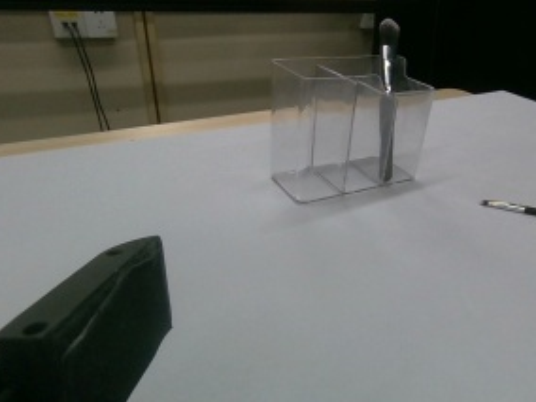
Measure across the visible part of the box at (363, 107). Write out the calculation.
Physical size ≈ 13.5 cm
Opposite edges: (272, 128), (432, 92)
Size in the image = √((432 - 272)² + (128 - 92)²) = 164 px
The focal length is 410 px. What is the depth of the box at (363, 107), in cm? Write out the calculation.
Distance = focal length × physical size / size in the image = 410 × 13.5 / 164 = 33.8 cm
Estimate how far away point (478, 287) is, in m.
0.265
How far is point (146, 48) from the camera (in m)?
1.330
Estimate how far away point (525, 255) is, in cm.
29.8
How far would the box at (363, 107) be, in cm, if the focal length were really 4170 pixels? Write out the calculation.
Distance = focal length × physical size / size in the image = 4170 × 13.5 / 164 = 343.3 cm
